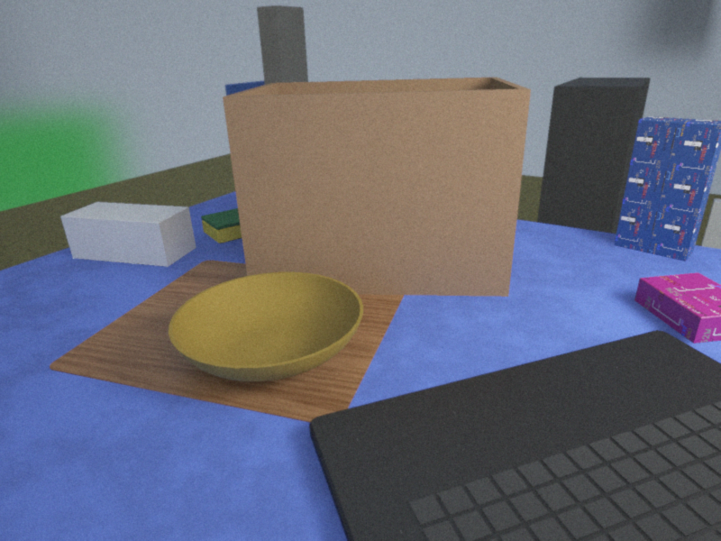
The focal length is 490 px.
distance from camera to the bowl at column 266, row 325?
Estimated at 503mm.
Give the depth of the box at column 668, row 185 relative to the camera.
The depth is 613mm.
How much further away from here is the point at column 335, row 252 than the point at column 638, row 335?
About 97mm further away.
